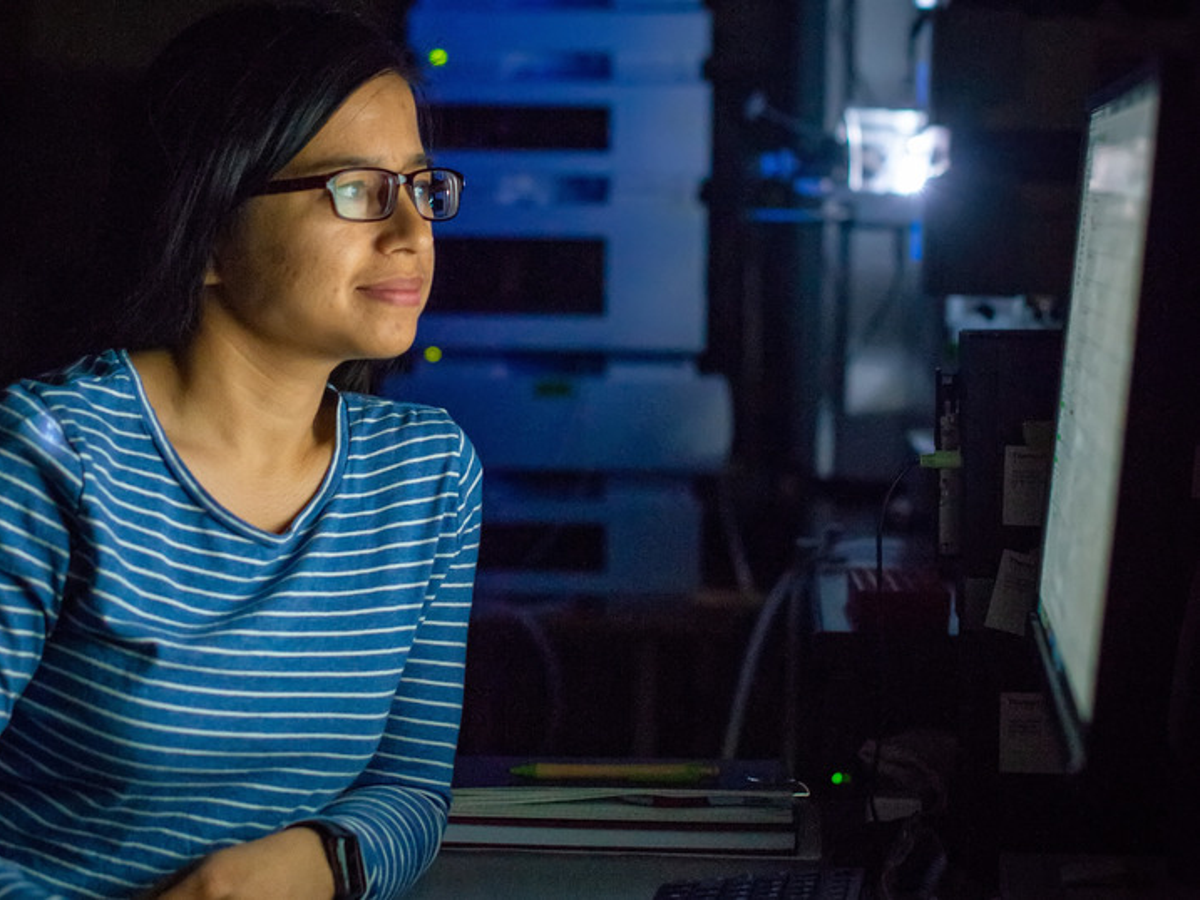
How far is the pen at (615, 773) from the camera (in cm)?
220.8
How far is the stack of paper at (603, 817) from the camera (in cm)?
216.2
